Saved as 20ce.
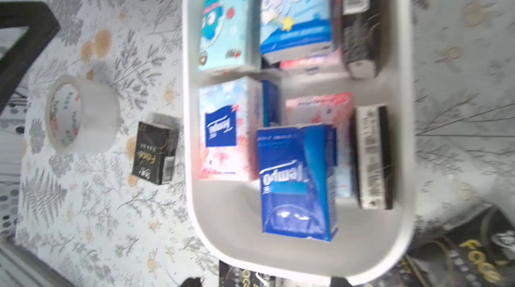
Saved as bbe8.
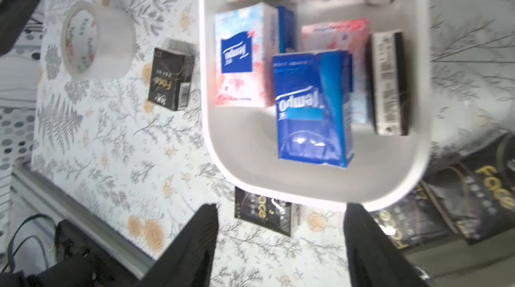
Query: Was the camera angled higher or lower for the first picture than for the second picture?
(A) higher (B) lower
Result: A
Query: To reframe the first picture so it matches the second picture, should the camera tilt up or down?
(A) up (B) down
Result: B
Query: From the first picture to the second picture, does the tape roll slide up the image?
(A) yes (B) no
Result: A
